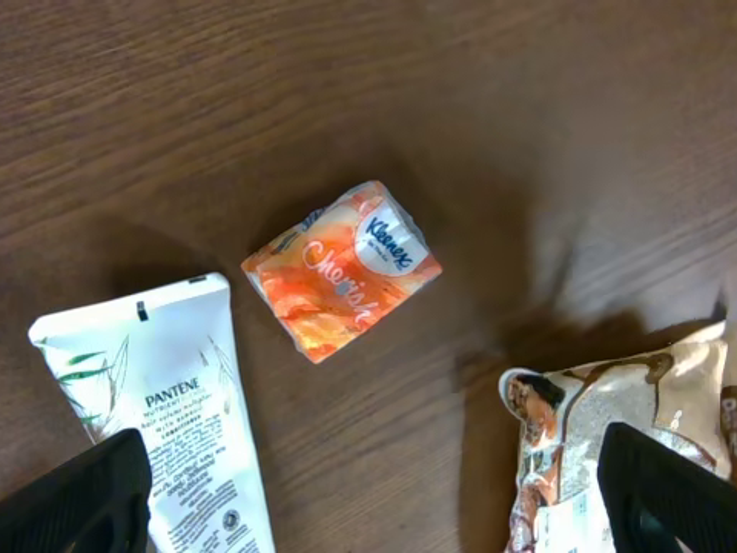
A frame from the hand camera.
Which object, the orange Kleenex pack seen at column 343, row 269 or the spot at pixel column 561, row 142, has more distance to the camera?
the spot at pixel column 561, row 142
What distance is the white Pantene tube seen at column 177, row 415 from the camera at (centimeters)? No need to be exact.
19 centimeters
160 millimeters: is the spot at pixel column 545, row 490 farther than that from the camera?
yes
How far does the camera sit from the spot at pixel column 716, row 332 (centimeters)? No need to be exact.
32 centimeters
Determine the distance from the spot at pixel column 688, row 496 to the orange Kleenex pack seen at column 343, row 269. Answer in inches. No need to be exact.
6 inches
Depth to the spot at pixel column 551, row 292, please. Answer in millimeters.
283 millimeters
